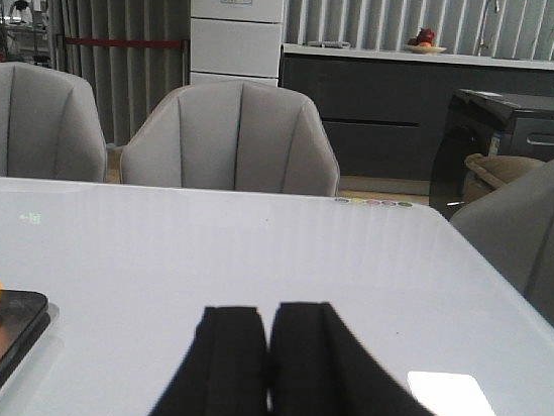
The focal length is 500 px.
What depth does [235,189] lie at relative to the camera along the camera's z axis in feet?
3.854

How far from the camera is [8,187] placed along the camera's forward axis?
2.689 feet

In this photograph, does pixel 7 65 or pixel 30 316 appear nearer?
pixel 30 316

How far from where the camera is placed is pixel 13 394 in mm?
369

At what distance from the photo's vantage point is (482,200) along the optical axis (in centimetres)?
79.3

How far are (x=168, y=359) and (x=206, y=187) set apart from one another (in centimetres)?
75.2

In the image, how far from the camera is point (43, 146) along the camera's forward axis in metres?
1.111

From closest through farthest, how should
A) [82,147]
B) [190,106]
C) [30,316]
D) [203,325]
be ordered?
1. [203,325]
2. [30,316]
3. [82,147]
4. [190,106]

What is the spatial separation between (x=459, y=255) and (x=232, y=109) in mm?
662

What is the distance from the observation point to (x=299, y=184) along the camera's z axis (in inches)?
42.89

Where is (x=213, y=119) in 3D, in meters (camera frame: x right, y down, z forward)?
(-0.148, -0.206, 1.152)

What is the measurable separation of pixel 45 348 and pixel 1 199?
16.85 inches

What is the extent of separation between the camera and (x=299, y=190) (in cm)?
108.9

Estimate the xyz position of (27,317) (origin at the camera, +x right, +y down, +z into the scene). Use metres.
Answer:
(-0.205, 0.090, 0.403)

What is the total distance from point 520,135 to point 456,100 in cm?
50.3

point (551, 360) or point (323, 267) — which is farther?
point (323, 267)

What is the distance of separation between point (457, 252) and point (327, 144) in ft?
1.445

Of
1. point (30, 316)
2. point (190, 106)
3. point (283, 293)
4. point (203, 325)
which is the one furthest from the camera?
point (190, 106)

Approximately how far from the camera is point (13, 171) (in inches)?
44.80

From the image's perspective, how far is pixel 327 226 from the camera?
75.8 cm

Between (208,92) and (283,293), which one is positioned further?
(208,92)

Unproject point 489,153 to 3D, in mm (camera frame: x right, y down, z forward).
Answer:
(724, -184, 1736)

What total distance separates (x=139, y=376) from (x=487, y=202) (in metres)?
0.594
